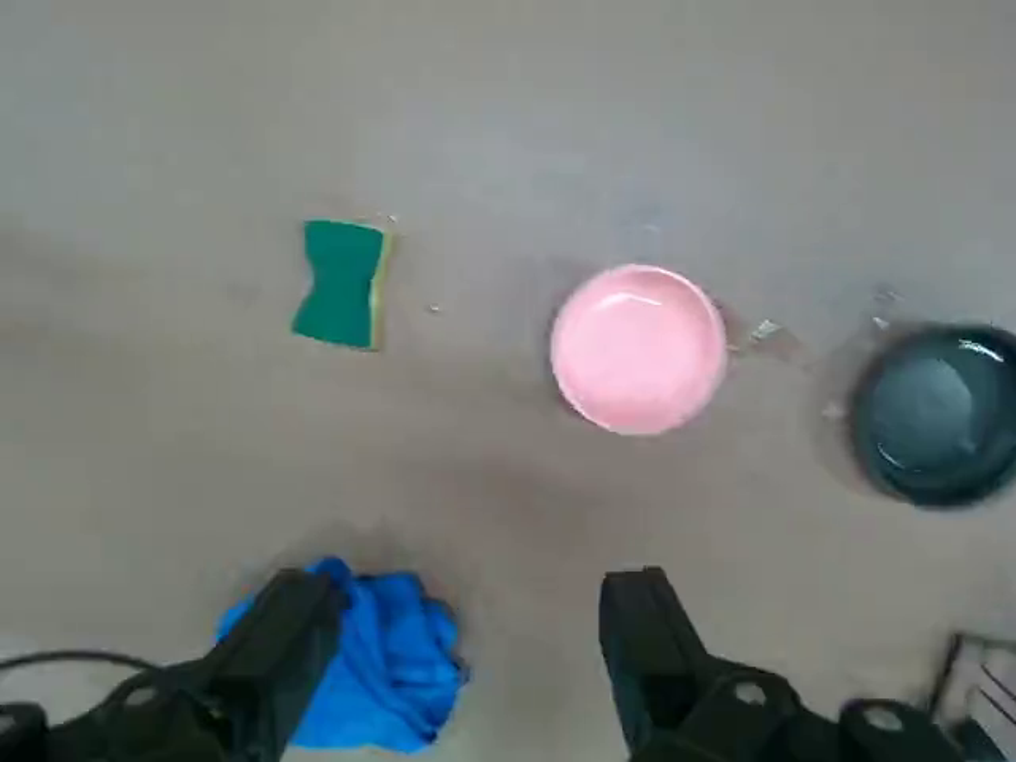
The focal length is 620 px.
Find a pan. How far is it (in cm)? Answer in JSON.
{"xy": [937, 413], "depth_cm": 54.2}
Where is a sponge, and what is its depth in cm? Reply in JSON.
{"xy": [342, 284], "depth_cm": 52.5}
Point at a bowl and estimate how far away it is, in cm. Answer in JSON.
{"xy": [638, 348], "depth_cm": 52.5}
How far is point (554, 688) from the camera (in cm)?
61.3
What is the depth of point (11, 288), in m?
0.553
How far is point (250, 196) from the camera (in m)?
0.530
